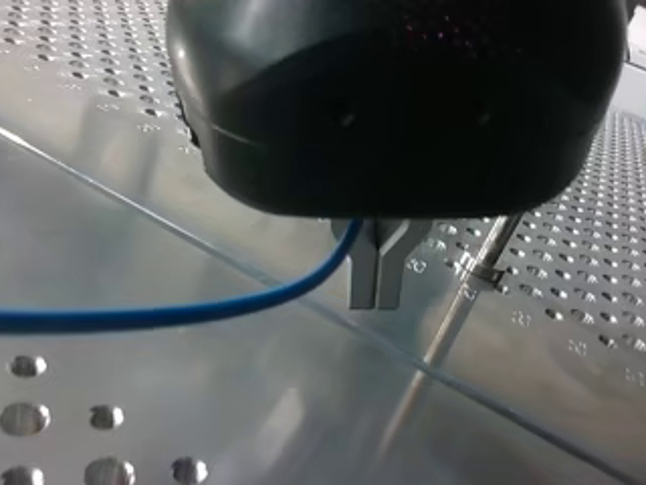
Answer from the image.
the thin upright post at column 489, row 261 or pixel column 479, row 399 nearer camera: pixel column 479, row 399
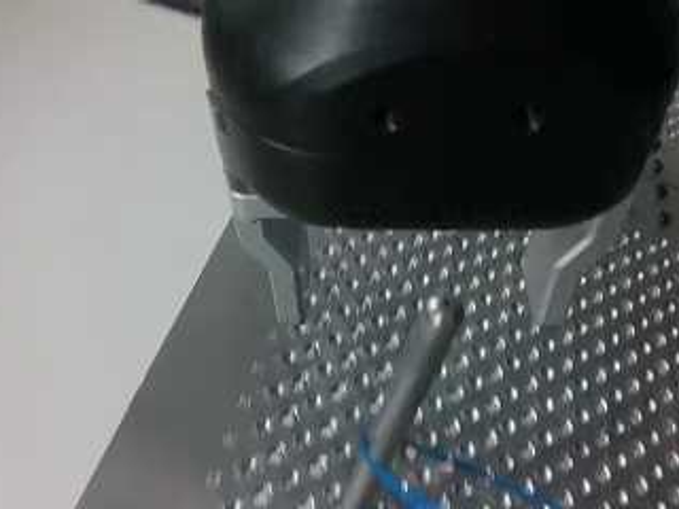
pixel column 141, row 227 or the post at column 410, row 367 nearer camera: the post at column 410, row 367
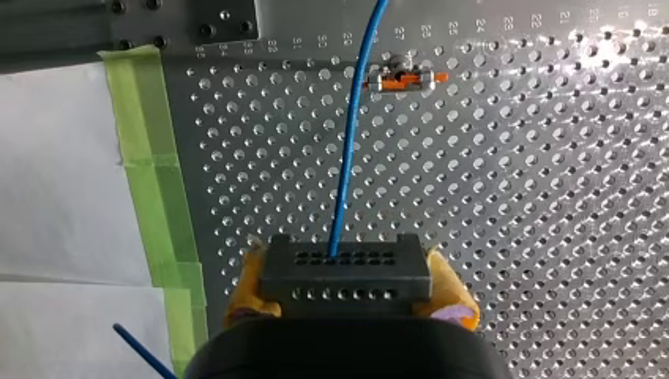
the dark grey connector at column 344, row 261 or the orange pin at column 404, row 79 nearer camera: the dark grey connector
